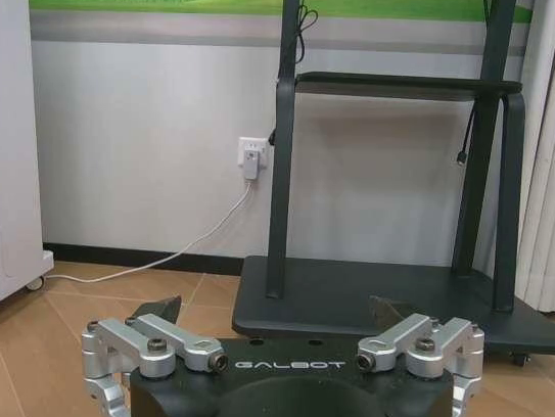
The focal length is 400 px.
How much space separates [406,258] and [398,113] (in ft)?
1.42

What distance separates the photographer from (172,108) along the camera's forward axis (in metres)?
1.18

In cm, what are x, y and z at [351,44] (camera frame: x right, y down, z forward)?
(20.4, -45.9, 113.2)

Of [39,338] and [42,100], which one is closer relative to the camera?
[39,338]

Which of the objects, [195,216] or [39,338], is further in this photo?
[195,216]

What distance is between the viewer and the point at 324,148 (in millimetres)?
1189

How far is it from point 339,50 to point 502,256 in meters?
0.68

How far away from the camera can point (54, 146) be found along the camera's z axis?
3.975ft

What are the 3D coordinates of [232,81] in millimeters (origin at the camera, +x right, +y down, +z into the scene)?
(-131, -369, 1159)

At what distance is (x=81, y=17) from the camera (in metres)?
1.13

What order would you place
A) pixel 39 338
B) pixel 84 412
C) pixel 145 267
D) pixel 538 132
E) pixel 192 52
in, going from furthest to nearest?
pixel 145 267 → pixel 192 52 → pixel 538 132 → pixel 39 338 → pixel 84 412

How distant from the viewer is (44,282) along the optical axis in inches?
43.28

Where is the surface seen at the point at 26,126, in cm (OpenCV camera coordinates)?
(-60.0, -19.7, 92.4)

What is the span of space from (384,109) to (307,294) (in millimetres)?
581

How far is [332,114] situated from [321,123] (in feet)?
0.13

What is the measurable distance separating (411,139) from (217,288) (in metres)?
0.71

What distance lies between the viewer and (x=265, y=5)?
111.7 centimetres

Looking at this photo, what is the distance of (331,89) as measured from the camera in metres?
0.98

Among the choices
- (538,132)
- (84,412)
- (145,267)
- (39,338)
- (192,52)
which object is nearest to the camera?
(84,412)

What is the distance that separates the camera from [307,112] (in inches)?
46.08

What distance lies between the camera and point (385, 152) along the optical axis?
118.6 centimetres

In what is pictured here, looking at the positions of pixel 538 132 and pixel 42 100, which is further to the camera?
pixel 42 100

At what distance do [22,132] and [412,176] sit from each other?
1.04m
